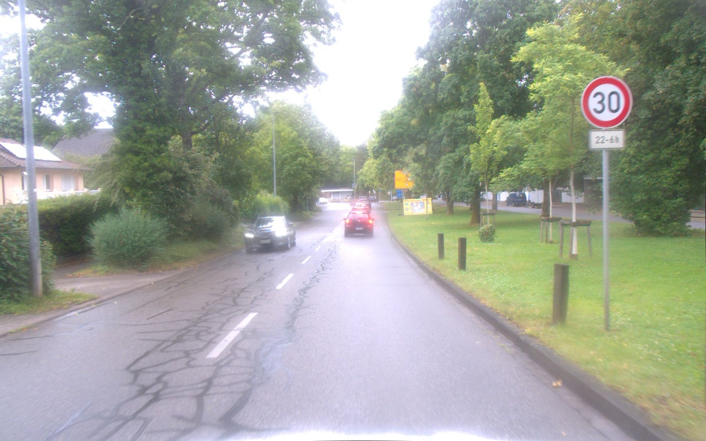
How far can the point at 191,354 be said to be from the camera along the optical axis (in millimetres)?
6506

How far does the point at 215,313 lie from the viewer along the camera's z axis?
9.39 meters

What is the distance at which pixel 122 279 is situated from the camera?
15532 mm

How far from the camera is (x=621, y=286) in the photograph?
11.6 metres

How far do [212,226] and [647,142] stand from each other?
18762 millimetres

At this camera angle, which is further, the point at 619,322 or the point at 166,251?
the point at 166,251

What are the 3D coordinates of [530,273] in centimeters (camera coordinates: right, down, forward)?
(380, 120, 1316)

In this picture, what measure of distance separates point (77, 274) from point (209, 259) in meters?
5.42

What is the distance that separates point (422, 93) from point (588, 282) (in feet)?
107

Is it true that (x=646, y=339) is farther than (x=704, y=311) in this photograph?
No

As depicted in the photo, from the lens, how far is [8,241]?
10.6m

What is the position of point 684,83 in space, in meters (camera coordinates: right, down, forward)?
(12.17, -4.75, 22.22)

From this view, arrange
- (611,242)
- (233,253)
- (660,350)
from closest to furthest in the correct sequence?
(660,350) < (611,242) < (233,253)

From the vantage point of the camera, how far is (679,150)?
25.1 meters

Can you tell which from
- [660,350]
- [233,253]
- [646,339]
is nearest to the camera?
[660,350]

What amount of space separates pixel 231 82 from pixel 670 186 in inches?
720

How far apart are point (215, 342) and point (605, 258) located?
11.9m

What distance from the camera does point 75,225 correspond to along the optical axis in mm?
20844

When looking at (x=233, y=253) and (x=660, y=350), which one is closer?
(x=660, y=350)

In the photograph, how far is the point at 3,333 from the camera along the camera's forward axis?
28.2 ft

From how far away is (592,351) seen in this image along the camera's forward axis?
19.0ft

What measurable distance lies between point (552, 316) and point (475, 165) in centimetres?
2820

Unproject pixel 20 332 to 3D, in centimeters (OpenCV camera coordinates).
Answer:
(-491, 160, 862)
